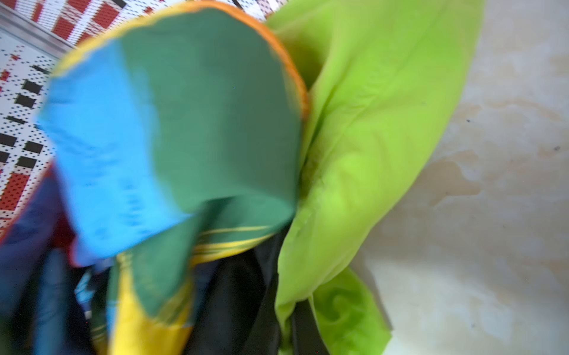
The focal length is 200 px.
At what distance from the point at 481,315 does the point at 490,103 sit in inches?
5.03

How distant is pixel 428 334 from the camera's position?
12.2 centimetres

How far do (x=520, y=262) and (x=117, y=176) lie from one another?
0.653ft

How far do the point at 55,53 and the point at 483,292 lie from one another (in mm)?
753

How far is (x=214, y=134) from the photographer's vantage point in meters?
0.07

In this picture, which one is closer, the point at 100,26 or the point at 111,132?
the point at 111,132

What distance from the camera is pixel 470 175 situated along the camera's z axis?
0.13m

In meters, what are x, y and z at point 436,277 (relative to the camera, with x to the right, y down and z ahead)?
(0.095, 0.062, 0.128)

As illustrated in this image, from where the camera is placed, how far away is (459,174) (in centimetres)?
13.7

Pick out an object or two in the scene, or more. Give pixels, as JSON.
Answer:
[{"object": "lime-green cloth", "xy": [369, 138]}]

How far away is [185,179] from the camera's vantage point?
6.4 centimetres

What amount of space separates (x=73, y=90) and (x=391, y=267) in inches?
7.21

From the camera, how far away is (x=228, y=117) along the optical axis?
6.7 cm

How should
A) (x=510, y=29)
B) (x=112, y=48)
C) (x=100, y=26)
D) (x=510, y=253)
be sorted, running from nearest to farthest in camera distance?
(x=112, y=48) → (x=510, y=253) → (x=510, y=29) → (x=100, y=26)

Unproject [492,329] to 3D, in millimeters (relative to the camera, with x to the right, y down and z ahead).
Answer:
(114, 81, 110)

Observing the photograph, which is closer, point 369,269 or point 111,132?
point 111,132

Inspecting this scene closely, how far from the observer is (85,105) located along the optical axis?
0.06 m

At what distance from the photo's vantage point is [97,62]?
0.205ft
